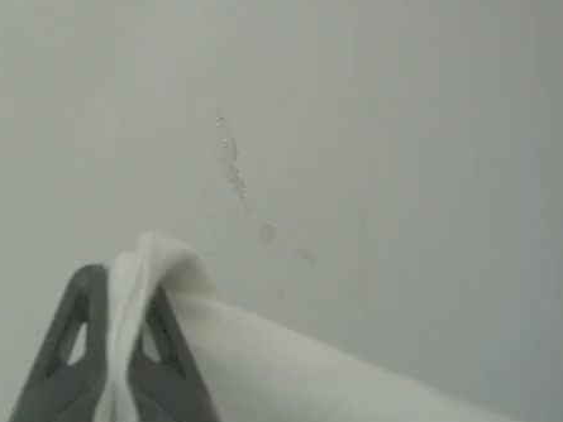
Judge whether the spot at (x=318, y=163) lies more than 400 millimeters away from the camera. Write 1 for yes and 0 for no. 1
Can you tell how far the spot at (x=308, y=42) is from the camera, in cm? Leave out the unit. 61.0
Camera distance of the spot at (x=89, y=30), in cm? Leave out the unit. 51.1
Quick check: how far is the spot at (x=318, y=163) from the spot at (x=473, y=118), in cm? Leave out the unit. 17.5
